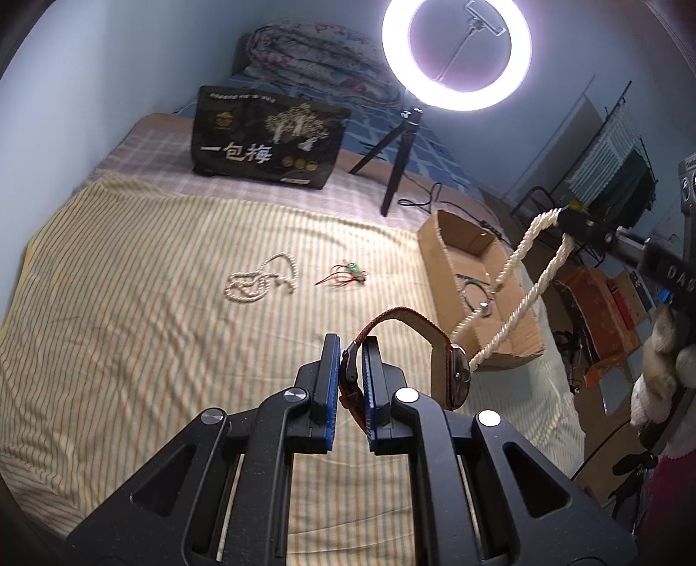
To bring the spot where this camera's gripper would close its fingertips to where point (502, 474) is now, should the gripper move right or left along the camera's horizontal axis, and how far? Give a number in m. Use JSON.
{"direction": "right", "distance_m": 0.037}

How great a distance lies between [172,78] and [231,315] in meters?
0.63

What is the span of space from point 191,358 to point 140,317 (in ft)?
0.23

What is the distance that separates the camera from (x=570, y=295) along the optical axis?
1349mm

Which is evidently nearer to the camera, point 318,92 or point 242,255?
point 242,255

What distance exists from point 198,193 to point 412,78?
36.7cm

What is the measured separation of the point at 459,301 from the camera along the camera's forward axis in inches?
12.21

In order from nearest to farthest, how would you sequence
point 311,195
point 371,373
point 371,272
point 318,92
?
point 371,373, point 371,272, point 311,195, point 318,92

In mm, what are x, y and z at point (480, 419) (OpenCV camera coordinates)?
(39, 43, 64)

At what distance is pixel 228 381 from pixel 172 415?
0.216ft

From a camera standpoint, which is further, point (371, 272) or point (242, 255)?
point (371, 272)

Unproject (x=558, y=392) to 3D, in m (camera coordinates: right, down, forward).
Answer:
(0.404, 0.226, 0.361)

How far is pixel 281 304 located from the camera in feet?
0.94

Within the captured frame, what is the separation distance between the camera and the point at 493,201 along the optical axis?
75.60 inches

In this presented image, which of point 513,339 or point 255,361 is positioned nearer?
point 255,361

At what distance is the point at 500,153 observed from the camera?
1.72 m

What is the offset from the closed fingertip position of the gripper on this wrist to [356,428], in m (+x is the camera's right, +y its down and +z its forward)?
(0.008, 0.116, 0.102)

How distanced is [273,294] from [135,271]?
166 mm

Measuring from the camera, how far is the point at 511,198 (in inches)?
80.14

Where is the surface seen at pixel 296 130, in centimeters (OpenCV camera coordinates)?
(-7.8, -21.8, 35.9)

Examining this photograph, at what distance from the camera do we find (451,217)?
1.463 feet

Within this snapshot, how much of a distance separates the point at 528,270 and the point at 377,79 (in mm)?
1381

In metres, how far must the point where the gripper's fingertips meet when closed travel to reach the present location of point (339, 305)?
0.18

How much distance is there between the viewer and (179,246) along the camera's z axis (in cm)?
27.1

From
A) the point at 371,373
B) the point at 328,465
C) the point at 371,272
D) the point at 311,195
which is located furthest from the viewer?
the point at 311,195

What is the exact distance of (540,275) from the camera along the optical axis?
1460 mm

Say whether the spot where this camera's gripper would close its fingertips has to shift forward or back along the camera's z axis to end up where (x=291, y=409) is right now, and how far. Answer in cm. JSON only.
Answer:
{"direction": "back", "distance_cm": 6.0}
